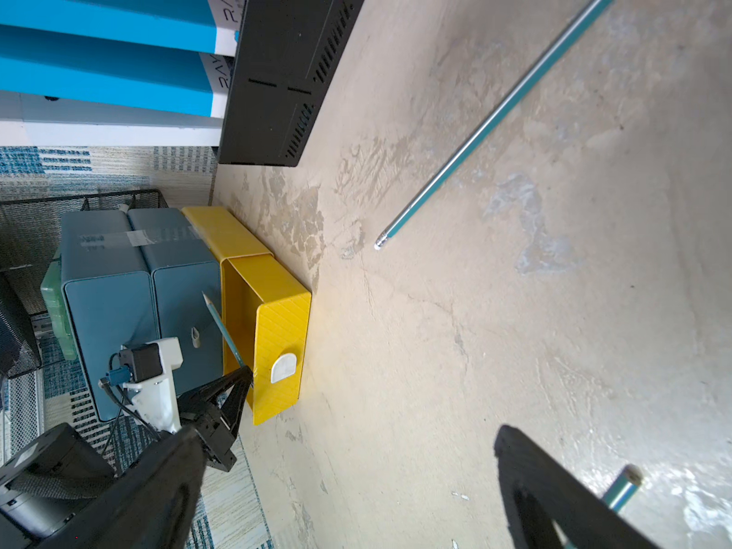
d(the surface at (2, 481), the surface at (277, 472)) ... 43.0 centimeters.
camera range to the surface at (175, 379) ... 40.6 centimeters.
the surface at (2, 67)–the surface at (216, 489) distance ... 81.8 centimeters.
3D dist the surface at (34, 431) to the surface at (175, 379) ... 49.9 centimeters.
